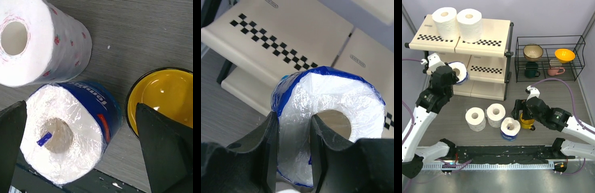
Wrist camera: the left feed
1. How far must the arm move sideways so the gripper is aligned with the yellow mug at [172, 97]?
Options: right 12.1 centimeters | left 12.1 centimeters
right 12.1 centimeters
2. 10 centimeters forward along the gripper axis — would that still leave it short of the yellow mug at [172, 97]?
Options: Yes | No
No
